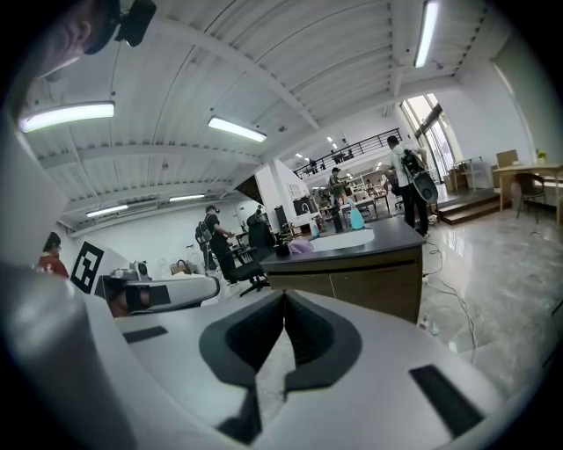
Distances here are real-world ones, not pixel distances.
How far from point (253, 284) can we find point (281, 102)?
309.2 centimetres

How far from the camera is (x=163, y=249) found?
12.033ft

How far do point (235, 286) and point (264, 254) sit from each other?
1.144 metres

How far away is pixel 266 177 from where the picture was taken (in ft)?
14.650

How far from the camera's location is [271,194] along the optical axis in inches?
177.86

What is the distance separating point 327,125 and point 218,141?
2.428 metres

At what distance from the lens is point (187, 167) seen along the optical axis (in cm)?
274.2

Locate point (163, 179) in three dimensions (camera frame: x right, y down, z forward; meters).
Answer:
(-3.161, -1.177, 2.669)

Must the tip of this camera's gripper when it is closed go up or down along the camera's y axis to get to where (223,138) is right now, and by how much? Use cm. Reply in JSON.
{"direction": "up", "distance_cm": 183.4}

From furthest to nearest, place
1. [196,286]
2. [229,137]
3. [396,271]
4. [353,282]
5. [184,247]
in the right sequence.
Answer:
[184,247], [229,137], [353,282], [396,271], [196,286]

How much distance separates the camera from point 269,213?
438.4cm

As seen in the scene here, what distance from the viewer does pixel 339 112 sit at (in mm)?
2306

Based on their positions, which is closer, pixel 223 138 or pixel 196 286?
pixel 196 286

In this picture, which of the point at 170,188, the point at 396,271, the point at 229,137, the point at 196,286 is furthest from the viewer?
the point at 170,188

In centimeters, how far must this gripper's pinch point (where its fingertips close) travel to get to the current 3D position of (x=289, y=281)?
65.8

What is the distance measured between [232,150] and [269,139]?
37.37 inches

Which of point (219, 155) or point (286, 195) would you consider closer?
point (219, 155)

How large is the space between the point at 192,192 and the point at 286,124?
3788mm

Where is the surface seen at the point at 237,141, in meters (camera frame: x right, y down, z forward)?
(-1.044, -1.876, 2.639)

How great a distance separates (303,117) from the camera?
2193mm

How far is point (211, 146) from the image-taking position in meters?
2.416

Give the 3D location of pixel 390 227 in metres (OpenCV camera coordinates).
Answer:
(0.576, 0.014, 0.611)

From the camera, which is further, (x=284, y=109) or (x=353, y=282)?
(x=284, y=109)

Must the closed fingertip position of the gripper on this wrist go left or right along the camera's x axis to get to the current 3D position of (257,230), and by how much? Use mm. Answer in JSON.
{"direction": "left", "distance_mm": 374}

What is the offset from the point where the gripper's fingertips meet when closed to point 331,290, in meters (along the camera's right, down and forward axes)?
(0.236, 0.267, 0.481)

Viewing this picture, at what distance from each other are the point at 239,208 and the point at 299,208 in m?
2.773

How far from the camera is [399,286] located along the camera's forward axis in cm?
40.6
